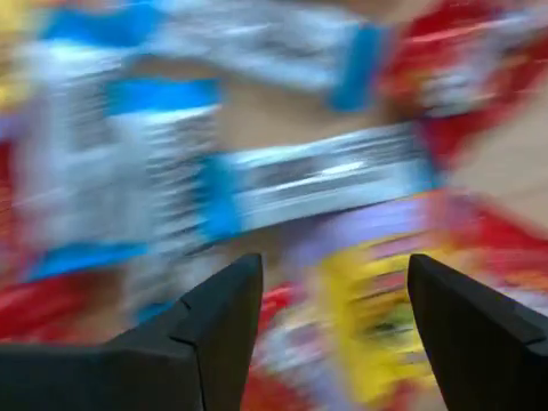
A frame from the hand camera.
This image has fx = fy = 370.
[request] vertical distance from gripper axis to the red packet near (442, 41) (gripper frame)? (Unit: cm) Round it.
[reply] up by 7cm
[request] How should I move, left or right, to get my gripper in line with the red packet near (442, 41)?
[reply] right
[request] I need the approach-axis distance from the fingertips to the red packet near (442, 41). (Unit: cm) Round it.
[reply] 5cm
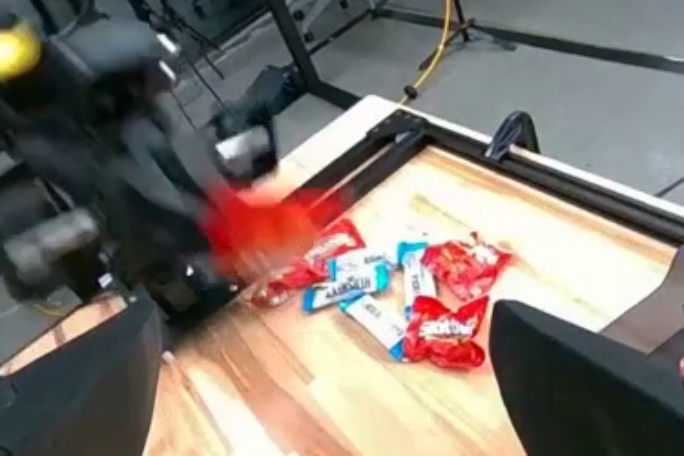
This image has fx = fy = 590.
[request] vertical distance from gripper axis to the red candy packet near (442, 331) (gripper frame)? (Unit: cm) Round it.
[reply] down by 22cm
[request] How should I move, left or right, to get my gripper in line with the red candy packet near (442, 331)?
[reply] right
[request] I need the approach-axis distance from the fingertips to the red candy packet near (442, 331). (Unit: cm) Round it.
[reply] 36cm
